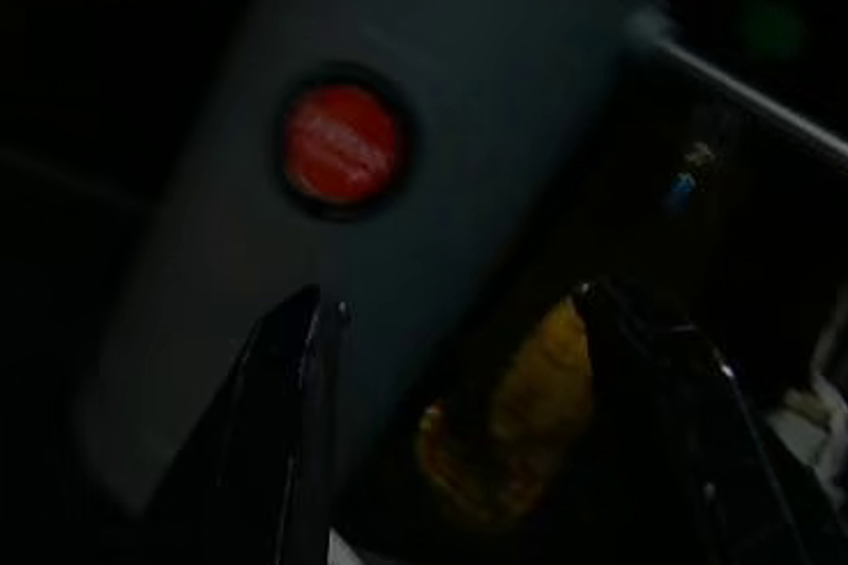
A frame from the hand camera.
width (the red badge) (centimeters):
3.4
